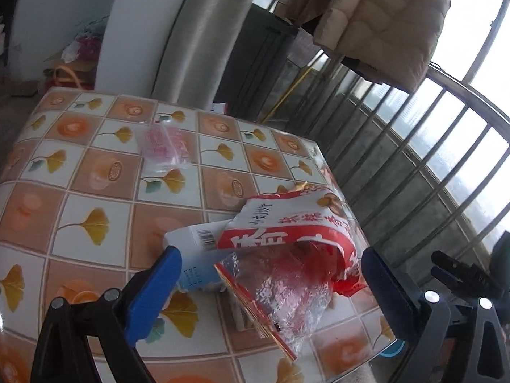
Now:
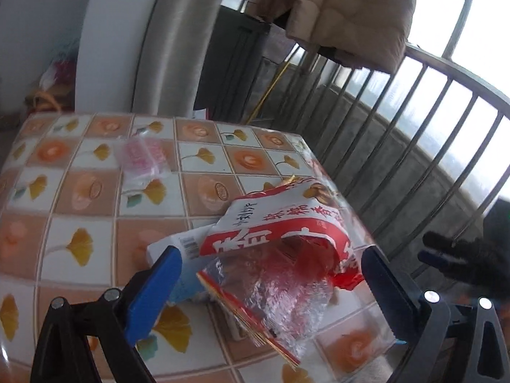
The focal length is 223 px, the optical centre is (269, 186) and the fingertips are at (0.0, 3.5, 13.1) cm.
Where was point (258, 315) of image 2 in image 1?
[266, 309]
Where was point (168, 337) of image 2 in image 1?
[176, 322]
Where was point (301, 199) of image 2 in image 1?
[315, 206]
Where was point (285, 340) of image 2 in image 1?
[286, 335]
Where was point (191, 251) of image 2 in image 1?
[207, 243]
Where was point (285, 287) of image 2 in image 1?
[292, 286]
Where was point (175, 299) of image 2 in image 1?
[188, 286]
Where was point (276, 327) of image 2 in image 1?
[280, 322]
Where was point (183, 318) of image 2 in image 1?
[192, 305]
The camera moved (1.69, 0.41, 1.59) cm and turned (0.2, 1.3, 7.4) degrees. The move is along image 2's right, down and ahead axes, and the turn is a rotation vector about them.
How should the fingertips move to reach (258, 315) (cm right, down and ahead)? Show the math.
Same point in image 1: (266, 309)
Lens distortion: too large to triangulate
Depth by eye ~ 16.5 cm
Right of the camera ~ -0.9 cm
Down from the camera ~ 10.9 cm
Offset = (right, down, depth) - fingertips = (-0.9, 10.9, 16.5) - (0.0, 3.5, 13.1) = (-0.9, 7.4, 3.4) cm
Would the fingertips close on that exact spot? no
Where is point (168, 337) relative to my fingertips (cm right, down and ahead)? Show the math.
Same point in image 1: (176, 322)
Lens distortion: too large to triangulate
Depth by eye ~ 16.0 cm
Right of the camera ~ -9.6 cm
Down from the camera ~ 14.4 cm
Offset = (right, down, depth) - fingertips = (-9.6, 14.4, 16.0) - (0.0, 3.5, 13.1) = (-9.6, 10.9, 2.9) cm
Would the fingertips close on that exact spot? no
